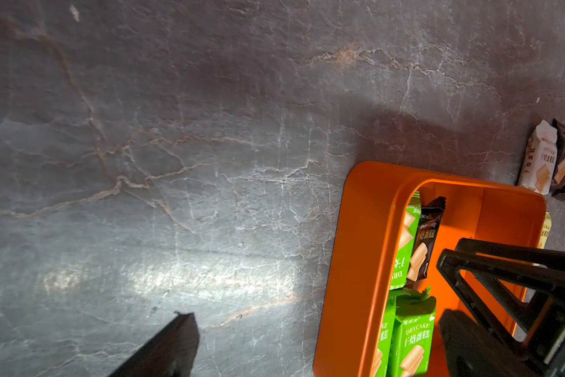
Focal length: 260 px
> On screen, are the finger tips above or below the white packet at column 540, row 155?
below
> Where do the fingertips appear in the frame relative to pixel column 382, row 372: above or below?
above
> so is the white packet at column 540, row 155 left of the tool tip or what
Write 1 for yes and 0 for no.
0
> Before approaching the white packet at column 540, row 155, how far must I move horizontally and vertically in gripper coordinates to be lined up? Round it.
right 26 centimetres / down 3 centimetres
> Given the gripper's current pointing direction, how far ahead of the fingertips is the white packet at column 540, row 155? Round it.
22 centimetres
